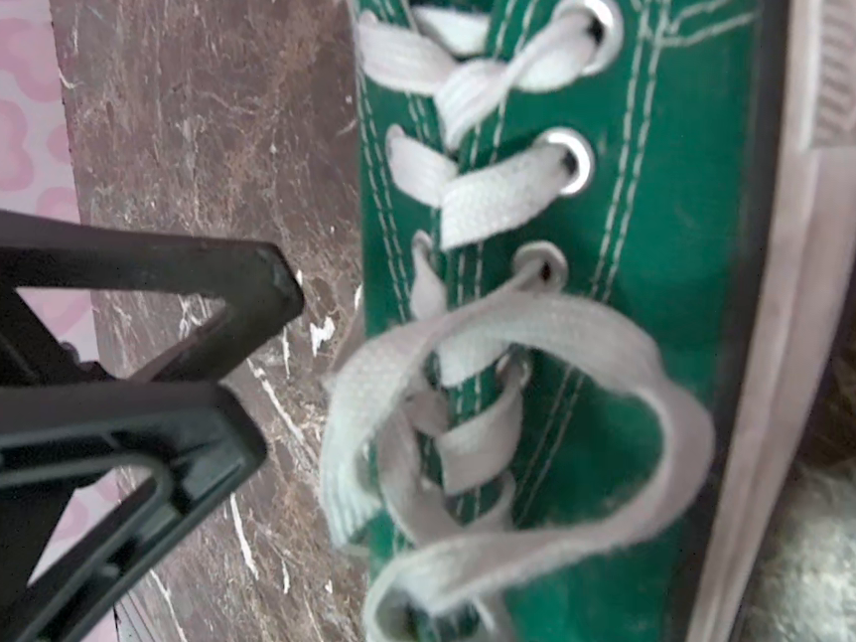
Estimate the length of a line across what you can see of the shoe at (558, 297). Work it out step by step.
Actual span ~ 8.4 cm
Edges: (364, 291), (841, 307)
Span in the image = sqrt((841 - 364)**2 + (307 - 291)**2) = 477 px
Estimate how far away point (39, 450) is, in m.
0.094
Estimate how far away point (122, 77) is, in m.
0.369
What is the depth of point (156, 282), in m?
0.133
